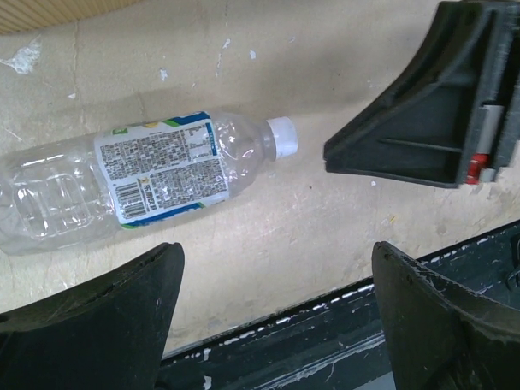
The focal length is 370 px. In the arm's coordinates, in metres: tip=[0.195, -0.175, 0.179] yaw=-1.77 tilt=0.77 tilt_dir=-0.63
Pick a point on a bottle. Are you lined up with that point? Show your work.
Bottle: pixel (85, 186)
Where the gripper would land if lowered straight down: (222, 199)
Error right in the picture ≈ -0.084 m
Error up in the picture ≈ 0.011 m
Picture right, in the arm's axes = (cos(yaw), sin(yaw)) = (cos(-1.77), sin(-1.77)) = (-0.198, -0.980)
Picture up, in the arm's axes = (-sin(yaw), cos(yaw)) = (0.980, -0.198)
Move = error right * picture right + error up * picture up = -0.084 * (-0.198, -0.980) + 0.011 * (0.980, -0.198) = (0.027, 0.080) m
New position = tip + move = (0.195, -0.175) + (0.027, 0.080) = (0.222, -0.095) m
Length of the move = sqrt(0.027^2 + 0.080^2) = 0.084 m
Lined up (within 0.02 m)? 0.084 >= 0.02, so no
